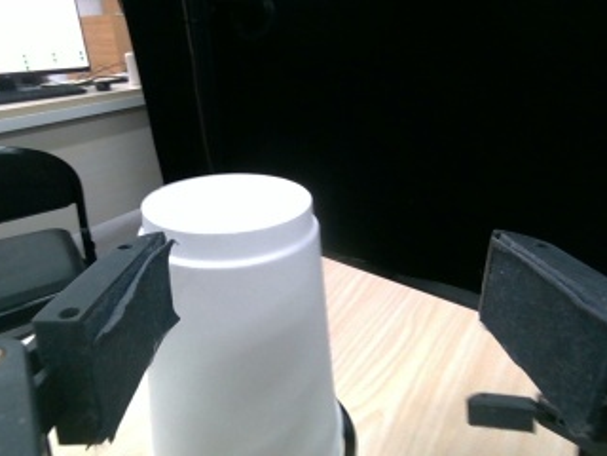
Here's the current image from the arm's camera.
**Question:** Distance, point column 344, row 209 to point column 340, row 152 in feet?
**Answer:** 0.6 feet.

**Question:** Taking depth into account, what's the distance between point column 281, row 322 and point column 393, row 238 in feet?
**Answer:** 3.7 feet.

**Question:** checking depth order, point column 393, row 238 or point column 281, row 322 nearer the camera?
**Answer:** Point column 281, row 322.

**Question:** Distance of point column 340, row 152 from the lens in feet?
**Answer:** 4.0 feet.

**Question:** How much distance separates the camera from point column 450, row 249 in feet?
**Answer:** 3.7 feet.

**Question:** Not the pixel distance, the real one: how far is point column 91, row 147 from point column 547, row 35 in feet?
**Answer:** 4.8 feet.

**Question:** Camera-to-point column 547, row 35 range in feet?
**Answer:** 2.9 feet.

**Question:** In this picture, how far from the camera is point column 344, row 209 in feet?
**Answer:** 4.2 feet.

